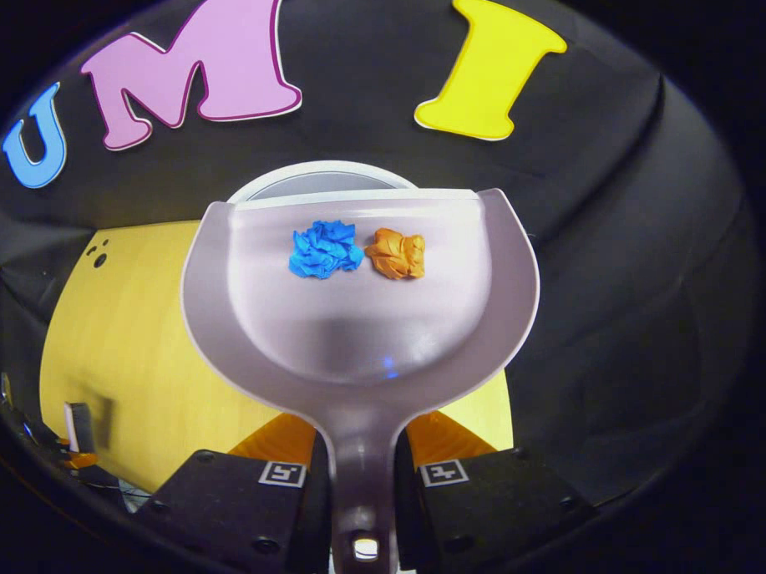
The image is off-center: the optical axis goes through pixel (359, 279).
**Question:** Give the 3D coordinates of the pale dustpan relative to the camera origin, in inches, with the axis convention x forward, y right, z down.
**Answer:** (6.2, 0.0, 1.4)

